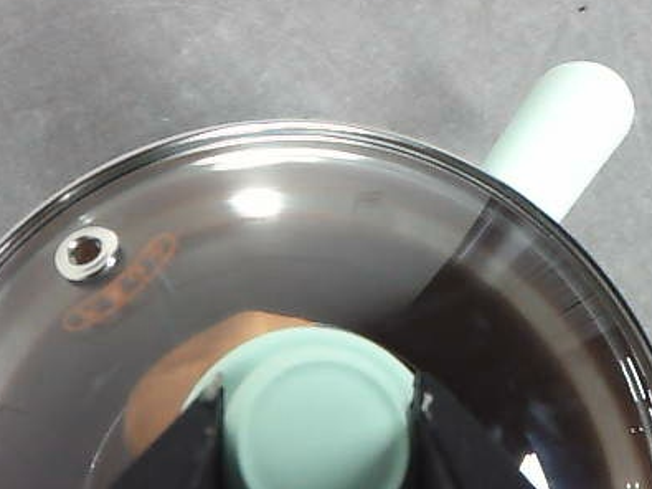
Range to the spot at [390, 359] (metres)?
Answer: 0.124 metres
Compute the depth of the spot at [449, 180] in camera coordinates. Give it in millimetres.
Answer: 189 millimetres
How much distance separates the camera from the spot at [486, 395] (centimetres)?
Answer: 18.4 centimetres
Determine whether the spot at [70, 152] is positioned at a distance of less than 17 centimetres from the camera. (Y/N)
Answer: N
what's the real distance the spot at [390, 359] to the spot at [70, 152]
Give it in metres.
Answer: 0.256 metres
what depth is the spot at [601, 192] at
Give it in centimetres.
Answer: 35.4 centimetres
